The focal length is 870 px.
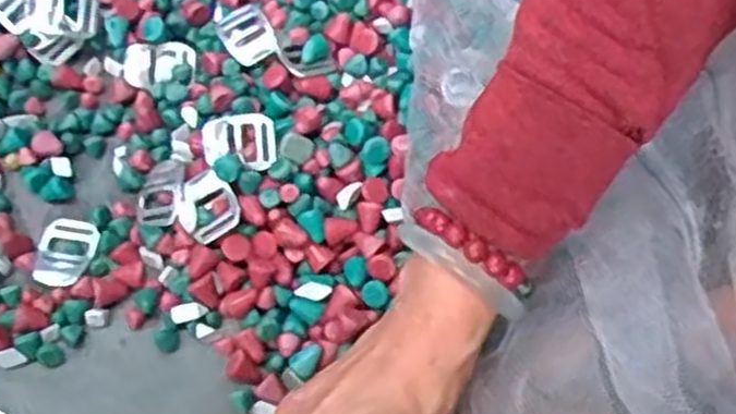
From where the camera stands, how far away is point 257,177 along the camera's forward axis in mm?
460

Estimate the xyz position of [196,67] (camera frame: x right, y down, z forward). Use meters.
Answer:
(-0.098, -0.080, 0.500)

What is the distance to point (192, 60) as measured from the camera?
1.658ft

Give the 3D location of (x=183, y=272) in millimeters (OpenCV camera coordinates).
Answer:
(-95, 34, 451)

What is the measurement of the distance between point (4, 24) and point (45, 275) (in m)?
0.150

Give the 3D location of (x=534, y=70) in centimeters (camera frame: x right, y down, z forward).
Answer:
(6.3, -5.2, 32.9)

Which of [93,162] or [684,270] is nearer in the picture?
[684,270]

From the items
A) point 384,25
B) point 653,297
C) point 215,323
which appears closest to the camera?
point 653,297

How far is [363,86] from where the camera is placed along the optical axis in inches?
18.81

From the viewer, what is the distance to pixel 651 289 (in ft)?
1.154

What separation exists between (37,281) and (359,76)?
0.202m

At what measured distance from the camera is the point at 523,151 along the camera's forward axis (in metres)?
0.331

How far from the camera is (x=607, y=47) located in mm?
315

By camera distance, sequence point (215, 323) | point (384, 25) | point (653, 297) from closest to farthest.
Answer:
point (653, 297), point (215, 323), point (384, 25)

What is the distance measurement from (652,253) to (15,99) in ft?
1.138

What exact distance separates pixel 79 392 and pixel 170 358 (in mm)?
47

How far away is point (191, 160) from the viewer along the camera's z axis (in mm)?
479

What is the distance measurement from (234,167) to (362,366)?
0.468 feet

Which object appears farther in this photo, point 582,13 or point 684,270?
point 684,270

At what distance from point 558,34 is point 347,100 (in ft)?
0.576

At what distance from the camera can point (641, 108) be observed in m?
0.324

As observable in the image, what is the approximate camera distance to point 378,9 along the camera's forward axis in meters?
0.492
